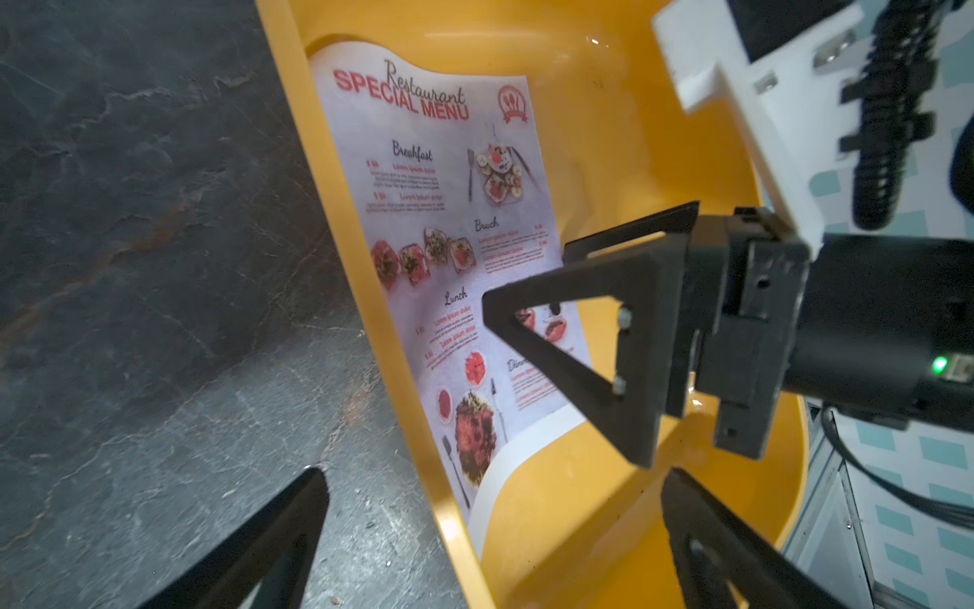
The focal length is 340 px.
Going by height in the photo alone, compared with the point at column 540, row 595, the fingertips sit higher.
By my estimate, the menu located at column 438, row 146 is 18.2 cm from the camera.
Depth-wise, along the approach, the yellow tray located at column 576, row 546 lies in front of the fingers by 6.4 cm.
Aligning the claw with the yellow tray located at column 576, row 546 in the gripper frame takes 5.5 cm to the right and 14.4 cm down.
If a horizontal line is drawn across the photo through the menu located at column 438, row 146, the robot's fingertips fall below it.
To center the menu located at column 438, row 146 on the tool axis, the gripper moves 2.8 cm to the left and 7.2 cm up.
